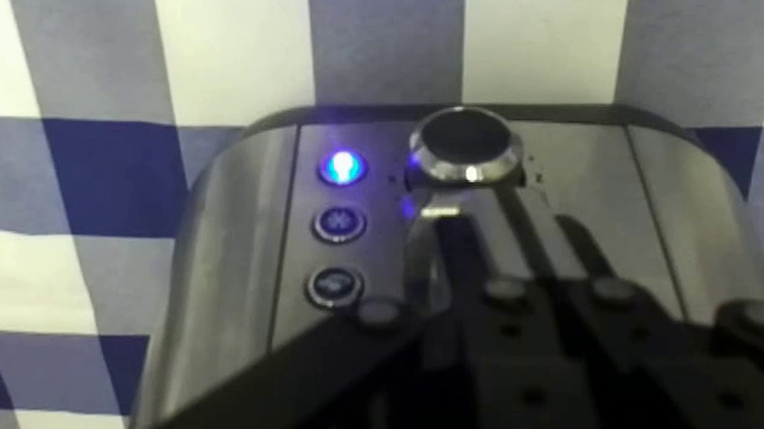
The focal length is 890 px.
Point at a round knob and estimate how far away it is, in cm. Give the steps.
Pixel: (463, 142)
Opposite edges: (409, 146), (521, 146)
Size in the image = 521 - 409 = 112 px
Actual size ≈ 2.4 cm
Distance = focal length × actual size / size in the image = 890 × 2.4 / 112 = 19.1 cm
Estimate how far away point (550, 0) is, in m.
0.225
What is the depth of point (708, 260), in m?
0.185
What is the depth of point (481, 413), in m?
0.096
